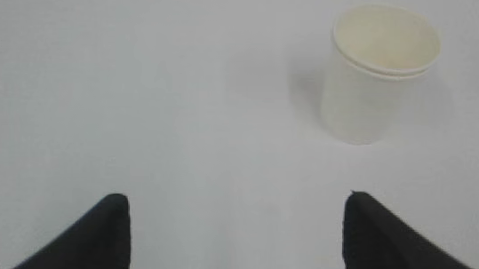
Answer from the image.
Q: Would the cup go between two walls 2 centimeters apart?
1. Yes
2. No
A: 2
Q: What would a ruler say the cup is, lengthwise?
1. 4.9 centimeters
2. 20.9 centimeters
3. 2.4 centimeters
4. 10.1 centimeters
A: 4
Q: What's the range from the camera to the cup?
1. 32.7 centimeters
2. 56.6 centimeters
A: 1
